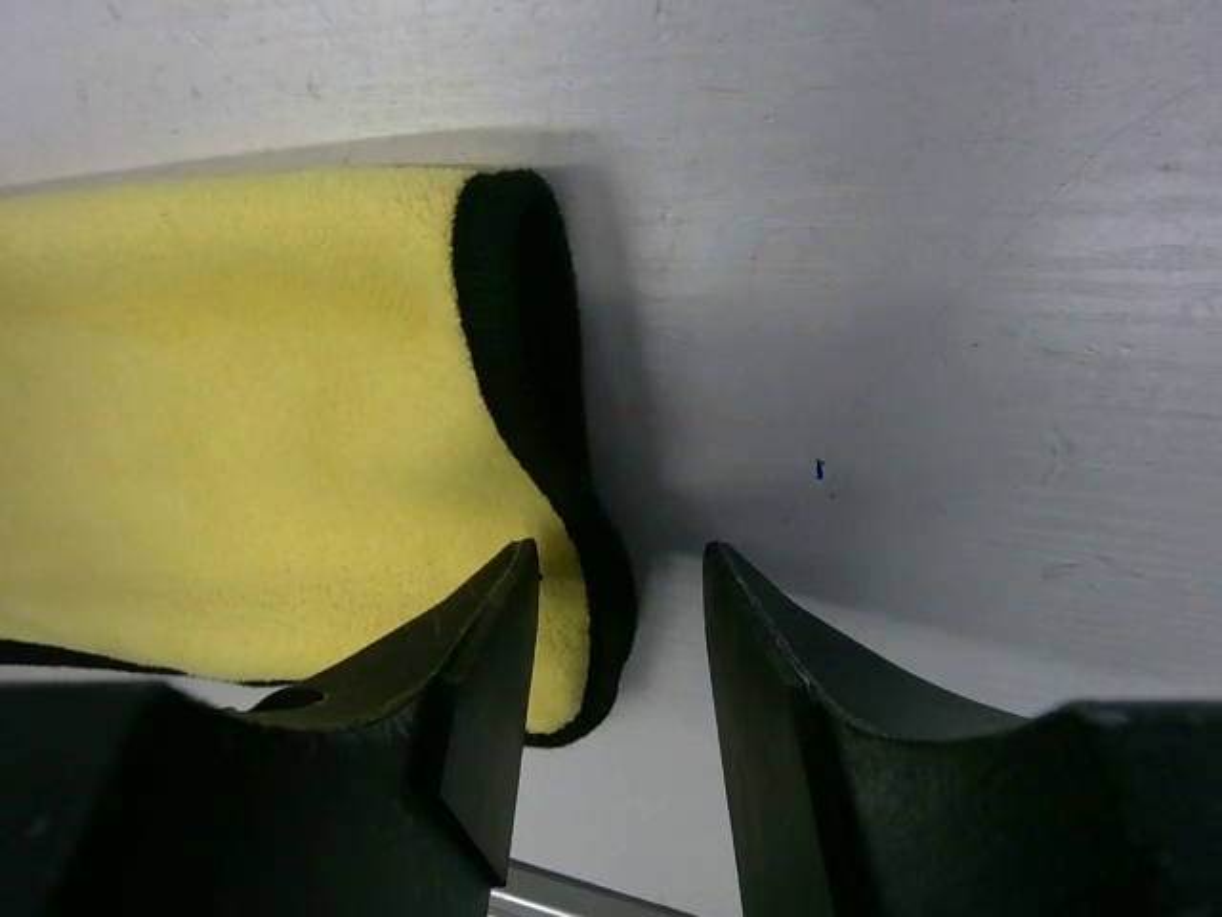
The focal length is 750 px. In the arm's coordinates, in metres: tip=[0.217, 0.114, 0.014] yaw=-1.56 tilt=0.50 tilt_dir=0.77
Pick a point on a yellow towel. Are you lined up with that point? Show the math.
Yellow towel: pixel (291, 392)
Where the gripper would land: (619, 560)
Gap right in the picture ≈ -0.072 m
Gap up in the picture ≈ 0.026 m
Picture right, in the arm's axes = (cos(yaw), sin(yaw)) = (cos(-1.56), sin(-1.56)) = (0.011, -1.000)
Picture up, in the arm's axes = (-sin(yaw), cos(yaw)) = (1.000, 0.011)
Move = gap right × picture right + gap up × picture up = -0.072 × (0.011, -1.000) + 0.026 × (1.000, 0.011) = (0.025, 0.072) m
Goal = tip + move = (0.217, 0.114) + (0.025, 0.072) = (0.242, 0.186) m
Distance to move = √(0.025² + 0.072²) = 0.076 m
Lined up (within 0.02 m)? 0.076 ≥ 0.02, so no
